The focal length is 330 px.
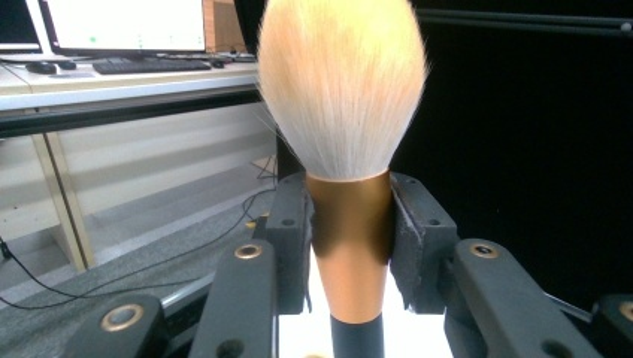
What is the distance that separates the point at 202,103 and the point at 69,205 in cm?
65.1

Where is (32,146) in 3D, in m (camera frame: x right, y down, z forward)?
(-0.902, -0.103, 1.017)

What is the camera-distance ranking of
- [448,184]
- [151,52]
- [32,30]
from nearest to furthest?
[448,184] → [32,30] → [151,52]

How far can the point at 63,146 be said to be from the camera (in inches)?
42.74

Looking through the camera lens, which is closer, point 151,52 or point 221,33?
point 151,52

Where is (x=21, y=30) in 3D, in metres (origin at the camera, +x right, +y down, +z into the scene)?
(-1.130, -0.570, 1.234)

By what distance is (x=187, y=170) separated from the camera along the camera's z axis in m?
1.496

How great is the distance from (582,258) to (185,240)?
4.800ft

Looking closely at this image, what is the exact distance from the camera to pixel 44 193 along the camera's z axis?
1.089 meters

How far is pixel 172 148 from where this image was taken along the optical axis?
139.5 centimetres

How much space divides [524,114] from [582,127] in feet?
0.386

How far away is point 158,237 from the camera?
59.96 inches

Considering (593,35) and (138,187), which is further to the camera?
(138,187)

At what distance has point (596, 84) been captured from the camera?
27.89 inches

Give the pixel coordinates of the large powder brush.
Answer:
(344, 112)

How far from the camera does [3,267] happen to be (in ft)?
4.084

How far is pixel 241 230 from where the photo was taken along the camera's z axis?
5.371 feet

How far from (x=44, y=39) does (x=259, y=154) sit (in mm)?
1022
